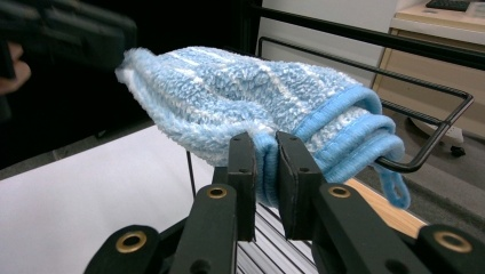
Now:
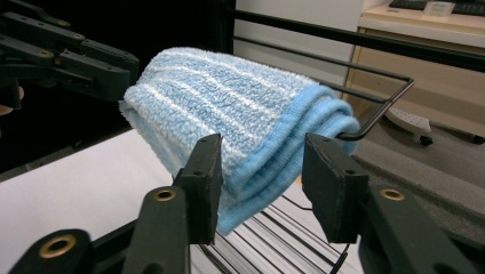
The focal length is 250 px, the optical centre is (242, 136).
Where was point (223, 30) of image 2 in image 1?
[248, 28]
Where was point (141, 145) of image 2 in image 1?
[160, 143]
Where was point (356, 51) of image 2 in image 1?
[385, 55]
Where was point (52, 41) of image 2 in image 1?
moved
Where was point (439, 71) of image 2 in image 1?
[480, 78]
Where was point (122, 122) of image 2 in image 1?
[144, 116]
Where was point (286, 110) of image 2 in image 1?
moved
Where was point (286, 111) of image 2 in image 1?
moved
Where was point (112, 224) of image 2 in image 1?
[131, 221]
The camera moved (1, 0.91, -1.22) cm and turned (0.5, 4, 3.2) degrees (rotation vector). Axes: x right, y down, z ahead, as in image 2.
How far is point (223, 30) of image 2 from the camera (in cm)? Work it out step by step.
Match in image 1: (248, 28)
Lens distortion: small
Without the rotation = (248, 28) rotated by (-0.5, -4, -3.2) degrees = (225, 31)
Disparity in x = 225 - 223 = 2 px, too small to triangulate
Depth by eye ≈ 142.0 cm
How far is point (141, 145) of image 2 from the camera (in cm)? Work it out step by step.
Match in image 1: (160, 143)
Lens distortion: small
Without the rotation = (160, 143) rotated by (-0.5, -4, -3.2) degrees = (141, 151)
Disparity in y = 151 - 145 = 6 px, too small to triangulate
Depth by eye ≈ 54.2 cm
